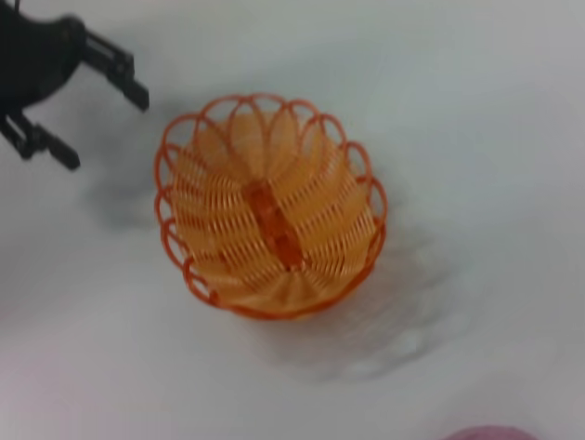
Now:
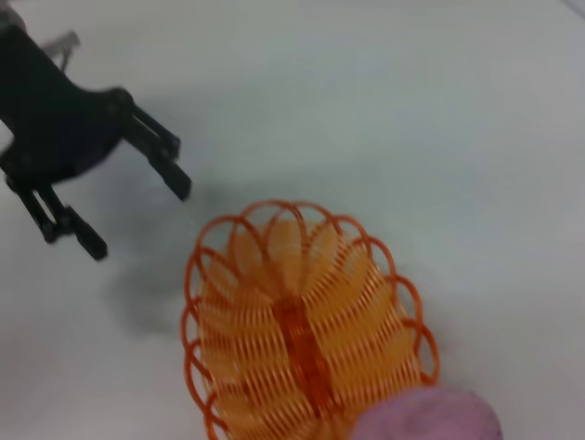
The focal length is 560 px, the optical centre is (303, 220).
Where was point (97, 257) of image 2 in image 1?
[71, 166]
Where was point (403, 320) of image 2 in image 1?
[356, 178]
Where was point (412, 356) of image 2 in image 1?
[366, 206]
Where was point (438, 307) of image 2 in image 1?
[392, 174]
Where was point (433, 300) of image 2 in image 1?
[387, 169]
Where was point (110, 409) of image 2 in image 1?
[102, 295]
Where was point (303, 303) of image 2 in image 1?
[269, 185]
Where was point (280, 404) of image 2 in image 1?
[255, 266]
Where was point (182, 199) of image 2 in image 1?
[143, 109]
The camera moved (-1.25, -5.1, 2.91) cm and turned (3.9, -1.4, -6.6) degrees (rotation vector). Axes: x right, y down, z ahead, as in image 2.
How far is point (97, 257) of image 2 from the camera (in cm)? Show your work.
Same point in image 1: (71, 166)
Lens distortion: small
With the camera's turn undone = (71, 166) rotated by (-3.9, 1.4, 6.6) degrees = (94, 179)
Disparity in y = 179 - 257 = -78 px
Pixels from centre = 179 - 220 = -41 px
Depth = (focal length * move down - pixels from centre * move ahead) / disparity = (560 * (-5.1) - (-41) * 2.91) / (-78) = (-2856 - (-119.31)) / (-78) = -2736.69 / (-78) = 35.1 cm
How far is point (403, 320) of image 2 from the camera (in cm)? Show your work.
Same point in image 1: (356, 178)
Lens distortion: small
With the camera's turn undone = (356, 178) rotated by (-3.9, 1.4, 6.6) degrees = (372, 223)
Disparity in y = 223 - 320 = -97 px
Pixels from centre = 223 - 220 = 3 px
Depth = (focal length * move down - pixels from centre * move ahead) / disparity = (560 * (-5.1) - 3 * 2.91) / (-97) = (-2856 - 8.73) / (-97) = -2864.73 / (-97) = 29.5 cm
